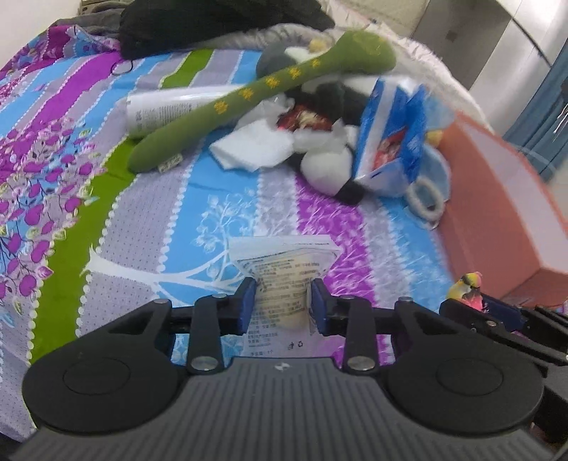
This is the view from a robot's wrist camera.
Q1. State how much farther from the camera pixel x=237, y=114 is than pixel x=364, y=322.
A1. 21.3cm

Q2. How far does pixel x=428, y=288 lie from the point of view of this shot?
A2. 25.1cm

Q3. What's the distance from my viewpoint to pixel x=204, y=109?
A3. 27.5cm

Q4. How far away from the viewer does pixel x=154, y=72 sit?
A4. 37.7cm

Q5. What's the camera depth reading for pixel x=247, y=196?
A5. 27.4cm

